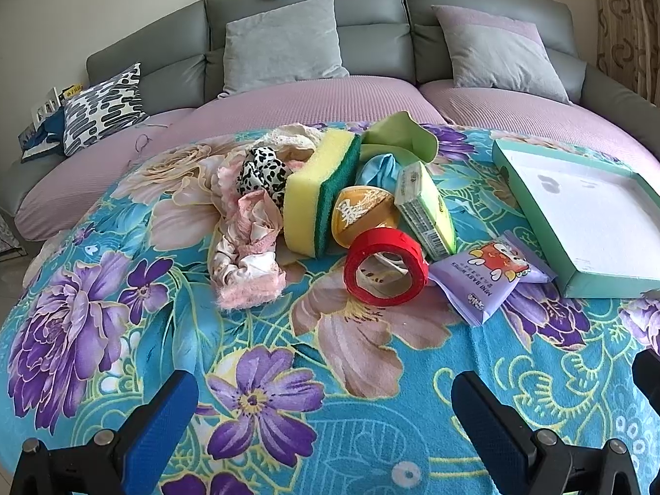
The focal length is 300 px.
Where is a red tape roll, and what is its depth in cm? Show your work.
Location: (374, 241)
Endpoints: (344, 266), (427, 266)
Size in the image = 427 - 344 = 83 px
Physical size ≈ 5.1 cm
Depth = focal length * physical size / size in the image = 300 * 5.1 / 83 = 18.4 cm
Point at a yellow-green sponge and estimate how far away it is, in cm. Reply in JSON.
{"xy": [314, 188], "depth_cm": 18.3}
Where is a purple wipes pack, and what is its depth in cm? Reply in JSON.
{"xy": [477, 278], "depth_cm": 18.3}
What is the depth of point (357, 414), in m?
0.151
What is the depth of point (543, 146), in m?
0.356
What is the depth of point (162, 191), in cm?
34.0
